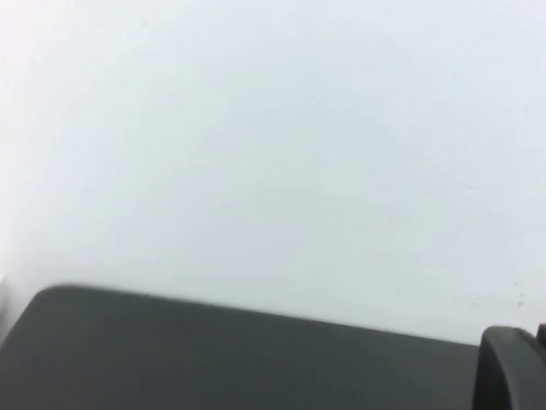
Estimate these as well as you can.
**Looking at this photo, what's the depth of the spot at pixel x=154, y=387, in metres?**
0.456

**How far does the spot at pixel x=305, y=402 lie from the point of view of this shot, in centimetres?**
47.0

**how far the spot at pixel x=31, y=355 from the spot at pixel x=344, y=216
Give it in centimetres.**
24.5

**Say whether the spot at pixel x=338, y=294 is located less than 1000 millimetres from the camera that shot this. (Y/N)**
Y

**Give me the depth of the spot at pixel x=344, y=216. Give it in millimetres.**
506

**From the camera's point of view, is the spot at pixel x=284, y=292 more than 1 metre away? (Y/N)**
N

